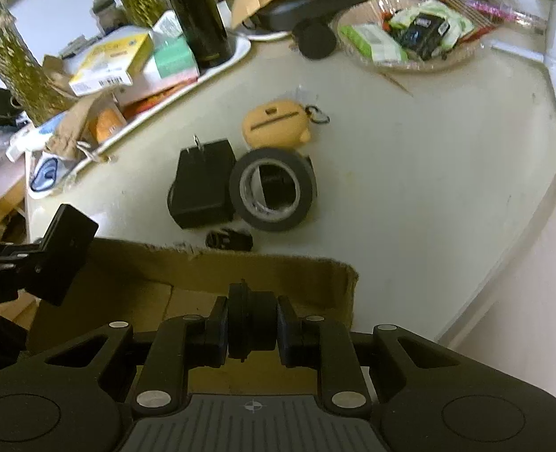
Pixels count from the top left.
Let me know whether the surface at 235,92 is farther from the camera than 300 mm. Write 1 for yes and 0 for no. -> 1
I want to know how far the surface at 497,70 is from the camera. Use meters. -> 0.357 m
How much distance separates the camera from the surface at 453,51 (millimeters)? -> 367 mm
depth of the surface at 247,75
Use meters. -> 0.456 m
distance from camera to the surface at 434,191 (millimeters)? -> 284 mm
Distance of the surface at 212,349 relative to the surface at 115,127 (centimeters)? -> 41.6 cm
